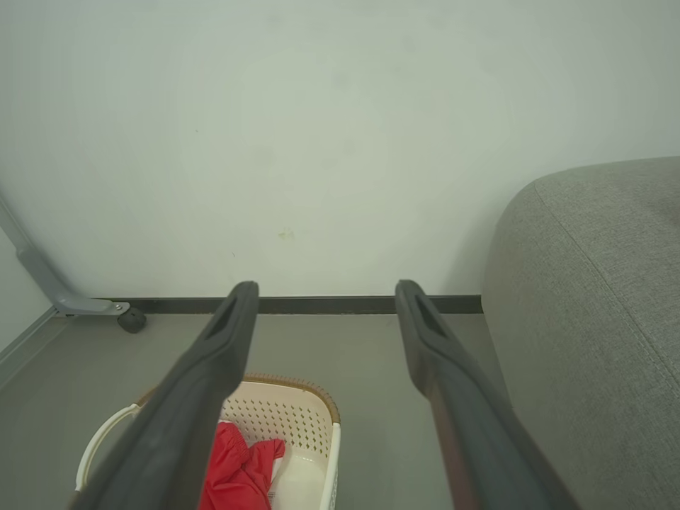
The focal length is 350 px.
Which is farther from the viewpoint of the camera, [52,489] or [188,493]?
[52,489]

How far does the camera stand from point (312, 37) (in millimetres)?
488

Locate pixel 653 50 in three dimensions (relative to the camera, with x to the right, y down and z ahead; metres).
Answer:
(0.383, -0.250, 0.419)

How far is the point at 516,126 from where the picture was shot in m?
0.499

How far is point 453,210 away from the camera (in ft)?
1.919

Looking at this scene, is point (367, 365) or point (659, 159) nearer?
point (659, 159)

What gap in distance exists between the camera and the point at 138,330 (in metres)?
0.803

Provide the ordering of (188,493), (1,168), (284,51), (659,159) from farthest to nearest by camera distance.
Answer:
1. (1,168)
2. (284,51)
3. (659,159)
4. (188,493)

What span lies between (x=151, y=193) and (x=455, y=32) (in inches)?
22.53

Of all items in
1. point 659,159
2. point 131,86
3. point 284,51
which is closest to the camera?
point 659,159

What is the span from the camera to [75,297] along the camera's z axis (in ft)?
2.666

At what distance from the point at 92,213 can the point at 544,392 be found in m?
0.842

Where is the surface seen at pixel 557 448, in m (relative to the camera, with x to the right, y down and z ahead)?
(0.191, 0.169, 0.285)

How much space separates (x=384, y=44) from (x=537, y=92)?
214mm

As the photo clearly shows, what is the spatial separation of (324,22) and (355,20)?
0.139 feet

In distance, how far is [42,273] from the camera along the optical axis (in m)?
0.783

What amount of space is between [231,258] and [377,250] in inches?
11.94

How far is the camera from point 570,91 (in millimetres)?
462

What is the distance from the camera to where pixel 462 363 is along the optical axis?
0.248ft

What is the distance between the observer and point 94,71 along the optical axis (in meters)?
0.563

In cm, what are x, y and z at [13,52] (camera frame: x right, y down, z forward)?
(-53.5, -33.3, 56.4)

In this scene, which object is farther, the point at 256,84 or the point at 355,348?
the point at 355,348

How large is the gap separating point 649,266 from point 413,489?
0.384m
